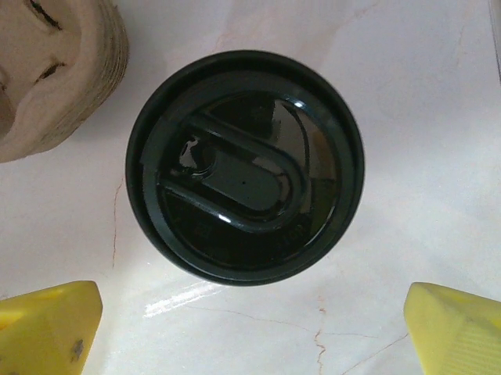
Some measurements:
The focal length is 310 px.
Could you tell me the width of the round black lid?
3.3 in

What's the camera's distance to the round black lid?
3.9 in

